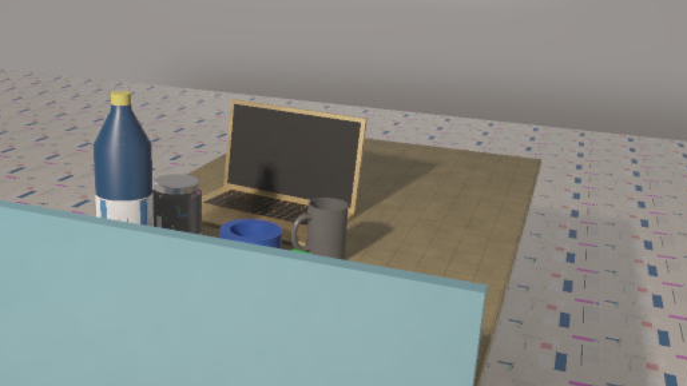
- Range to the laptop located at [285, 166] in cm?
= 166
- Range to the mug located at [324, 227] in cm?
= 134
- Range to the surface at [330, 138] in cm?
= 161
